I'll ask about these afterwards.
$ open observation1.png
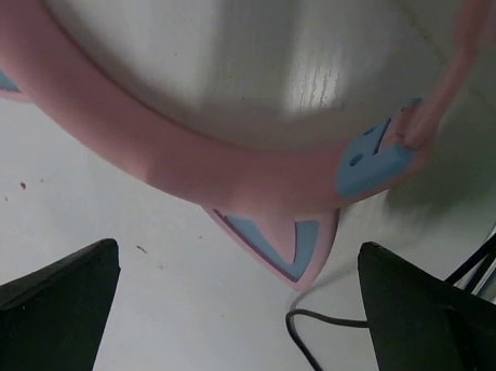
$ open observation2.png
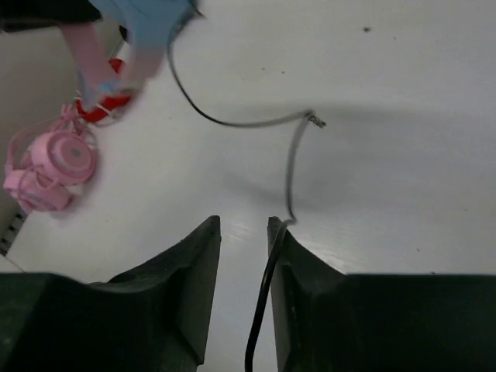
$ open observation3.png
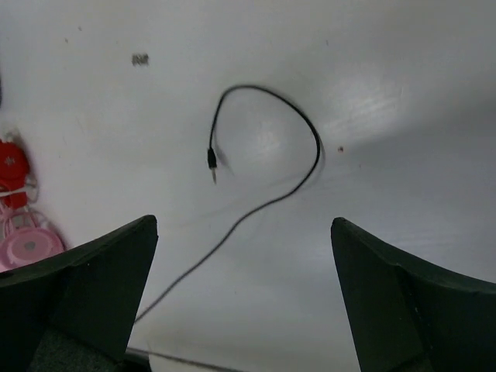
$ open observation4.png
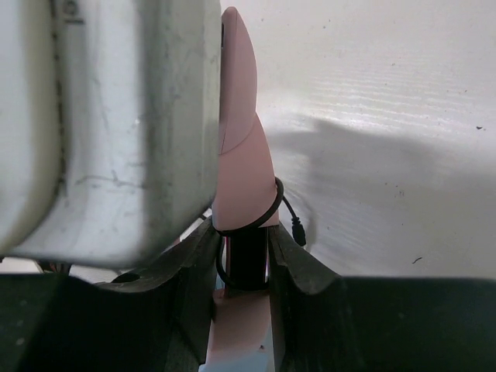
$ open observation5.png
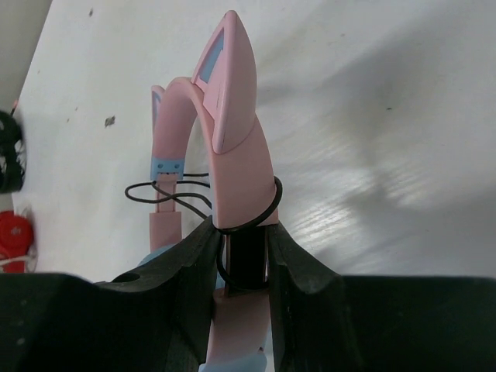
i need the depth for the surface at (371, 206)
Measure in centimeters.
approx. 17.8cm

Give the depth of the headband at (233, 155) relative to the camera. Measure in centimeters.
approx. 12.5cm

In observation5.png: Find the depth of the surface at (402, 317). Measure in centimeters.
approx. 3.1cm

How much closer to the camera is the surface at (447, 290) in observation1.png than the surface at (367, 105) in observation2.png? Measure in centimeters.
30.9cm

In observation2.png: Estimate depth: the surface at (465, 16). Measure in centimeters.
approx. 39.4cm

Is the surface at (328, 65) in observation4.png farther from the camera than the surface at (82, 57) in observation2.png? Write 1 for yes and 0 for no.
0

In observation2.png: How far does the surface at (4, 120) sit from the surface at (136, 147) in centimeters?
approx. 33.0cm

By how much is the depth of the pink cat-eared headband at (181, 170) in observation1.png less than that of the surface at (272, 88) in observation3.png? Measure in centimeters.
9.3cm

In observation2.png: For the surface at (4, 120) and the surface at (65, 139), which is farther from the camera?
the surface at (4, 120)

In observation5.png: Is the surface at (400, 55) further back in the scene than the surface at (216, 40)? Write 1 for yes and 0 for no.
1

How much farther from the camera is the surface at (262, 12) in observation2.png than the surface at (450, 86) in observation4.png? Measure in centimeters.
39.3cm

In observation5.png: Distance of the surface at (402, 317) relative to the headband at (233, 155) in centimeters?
approx. 10.1cm

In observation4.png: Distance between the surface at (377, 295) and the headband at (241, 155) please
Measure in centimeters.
approx. 9.8cm

